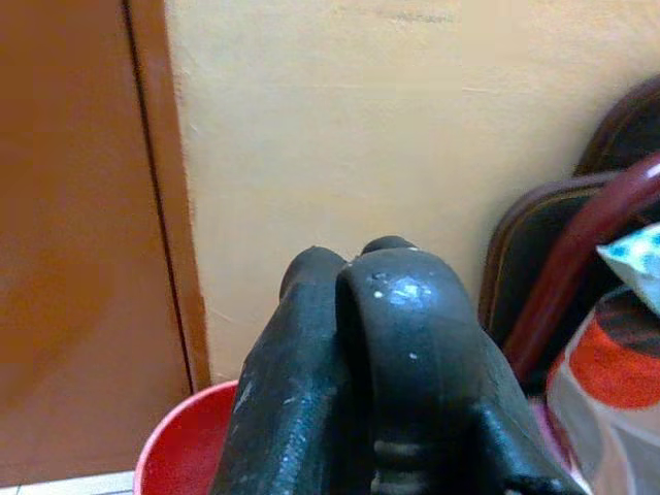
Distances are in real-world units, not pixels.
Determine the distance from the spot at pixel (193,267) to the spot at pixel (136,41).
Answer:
27.6 cm
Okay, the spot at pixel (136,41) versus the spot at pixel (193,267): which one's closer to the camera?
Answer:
the spot at pixel (136,41)
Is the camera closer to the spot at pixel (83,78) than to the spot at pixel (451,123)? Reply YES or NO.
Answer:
YES
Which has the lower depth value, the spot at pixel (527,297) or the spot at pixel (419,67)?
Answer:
the spot at pixel (419,67)
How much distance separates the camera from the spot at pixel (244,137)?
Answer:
47.1 cm
